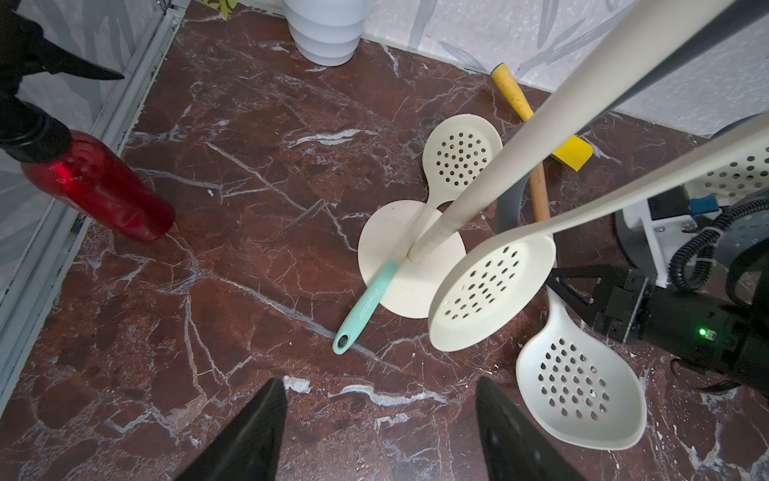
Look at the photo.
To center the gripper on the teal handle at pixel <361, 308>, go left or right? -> left
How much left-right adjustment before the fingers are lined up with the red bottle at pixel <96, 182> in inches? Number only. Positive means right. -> -8.3
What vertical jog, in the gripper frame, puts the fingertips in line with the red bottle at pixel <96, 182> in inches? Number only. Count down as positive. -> -1.3
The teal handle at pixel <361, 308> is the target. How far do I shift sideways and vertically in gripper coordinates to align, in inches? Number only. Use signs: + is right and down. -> -0.9, 4.1
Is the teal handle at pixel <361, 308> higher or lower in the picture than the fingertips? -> Higher
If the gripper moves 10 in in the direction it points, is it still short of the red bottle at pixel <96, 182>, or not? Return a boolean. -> False
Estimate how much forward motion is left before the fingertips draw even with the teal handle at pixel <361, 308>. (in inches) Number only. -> 6.4
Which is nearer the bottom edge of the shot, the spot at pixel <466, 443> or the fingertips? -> The spot at pixel <466, 443>
